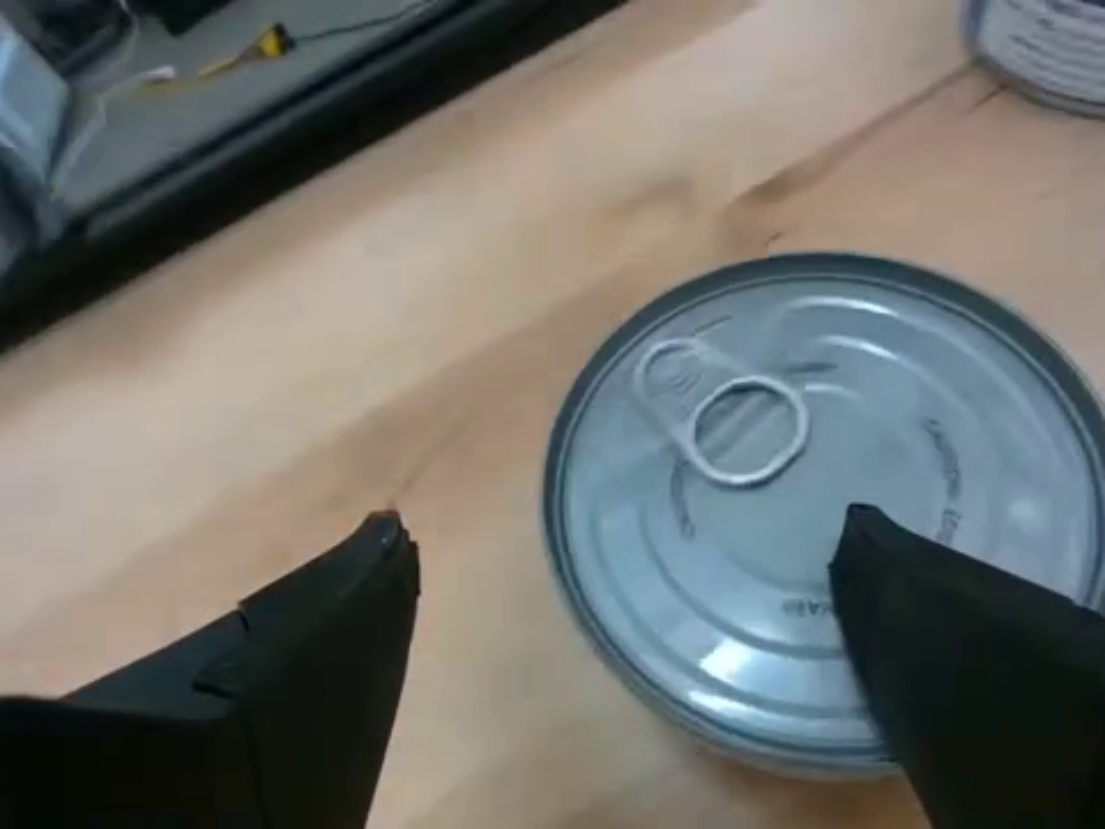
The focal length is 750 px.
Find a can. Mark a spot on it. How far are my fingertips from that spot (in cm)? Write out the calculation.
Where the fingertips would meet: at (624, 552), depth ≈ 11.0 cm
Can: at (820, 383), depth ≈ 12.4 cm
Ahead = object depth − fingertip depth = 12.4 − 11.0 = 1.4 cm
Right of the fingertips ≈ 3.4 cm
Down from the fingertips ≈ -2.5 cm
Total distance = √(ahead² + right² + down²) = √(1.4² + 3.4² + (-2.5)²) = 4.4 cm
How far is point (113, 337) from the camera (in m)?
0.228
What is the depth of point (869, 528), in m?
0.097
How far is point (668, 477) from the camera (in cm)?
12.4
